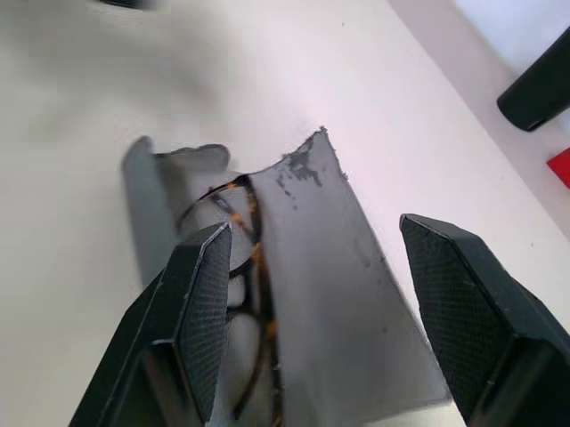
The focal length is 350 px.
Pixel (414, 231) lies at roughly 9.4 cm from the camera.
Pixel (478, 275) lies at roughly 6.5 cm from the camera.
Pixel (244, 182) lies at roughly 21.9 cm from the camera.
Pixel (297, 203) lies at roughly 22.6 cm from the camera.
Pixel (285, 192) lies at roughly 22.7 cm from the camera.
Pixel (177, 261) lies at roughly 7.3 cm from the camera.
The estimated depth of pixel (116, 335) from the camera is 6.2 cm.
